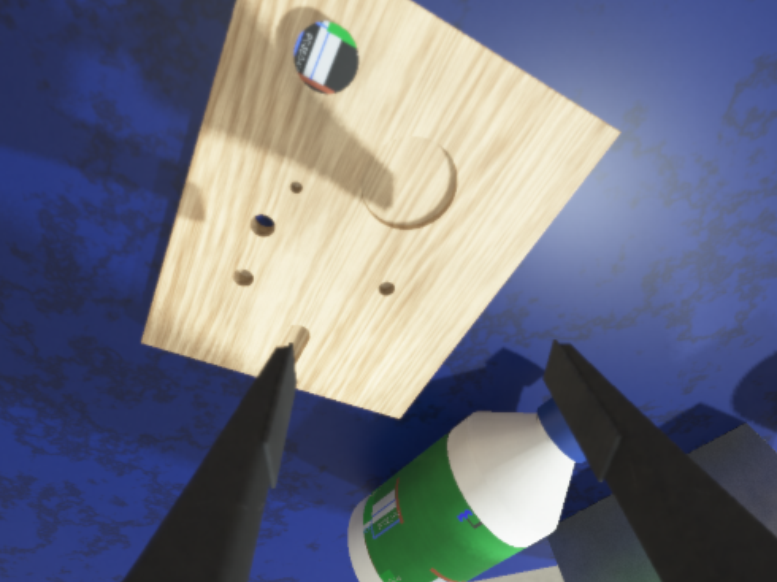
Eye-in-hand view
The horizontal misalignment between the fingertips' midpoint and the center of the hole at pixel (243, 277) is 3 inches.
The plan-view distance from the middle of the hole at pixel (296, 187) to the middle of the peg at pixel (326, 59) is 2 inches.
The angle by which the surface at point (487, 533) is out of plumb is 66 deg.
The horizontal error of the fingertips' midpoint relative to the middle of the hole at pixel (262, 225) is 2 inches.
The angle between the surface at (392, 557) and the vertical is 40 deg.
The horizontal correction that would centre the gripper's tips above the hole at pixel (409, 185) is 1 inch.
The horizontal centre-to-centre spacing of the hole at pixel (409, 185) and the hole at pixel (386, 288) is 2 inches.
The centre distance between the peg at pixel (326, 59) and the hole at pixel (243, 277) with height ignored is 4 inches.
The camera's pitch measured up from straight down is 35 deg.
